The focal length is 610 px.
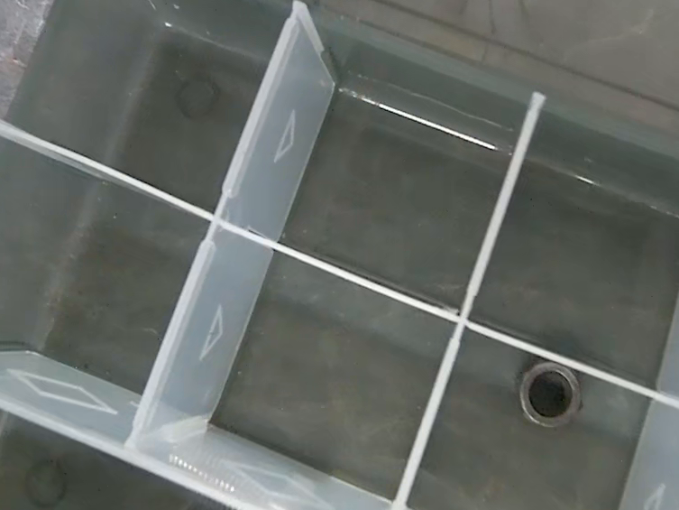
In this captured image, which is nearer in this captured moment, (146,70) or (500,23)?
(500,23)

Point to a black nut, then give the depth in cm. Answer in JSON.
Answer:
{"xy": [549, 394], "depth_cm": 20.2}

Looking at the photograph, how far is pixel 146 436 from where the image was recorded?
178 millimetres

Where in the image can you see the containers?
(472,272)

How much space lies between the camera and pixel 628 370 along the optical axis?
199 millimetres

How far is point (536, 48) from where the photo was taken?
225mm

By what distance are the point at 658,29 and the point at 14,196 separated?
23.1 cm

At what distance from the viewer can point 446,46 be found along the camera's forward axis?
0.23 m

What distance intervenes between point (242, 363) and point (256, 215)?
2.19 inches

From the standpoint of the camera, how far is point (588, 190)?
0.21 metres

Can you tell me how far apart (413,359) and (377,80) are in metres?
0.09

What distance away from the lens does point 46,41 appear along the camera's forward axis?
0.20m

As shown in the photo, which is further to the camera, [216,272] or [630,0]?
[630,0]

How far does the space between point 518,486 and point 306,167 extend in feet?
0.42

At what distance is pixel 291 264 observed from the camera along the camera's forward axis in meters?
0.23

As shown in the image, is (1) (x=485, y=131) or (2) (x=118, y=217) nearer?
(1) (x=485, y=131)

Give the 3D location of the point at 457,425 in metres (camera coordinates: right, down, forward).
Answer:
(0.042, 0.055, 0.207)

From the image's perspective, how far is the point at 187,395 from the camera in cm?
19.2

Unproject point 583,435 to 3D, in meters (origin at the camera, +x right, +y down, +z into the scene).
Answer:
(0.085, 0.058, 0.199)
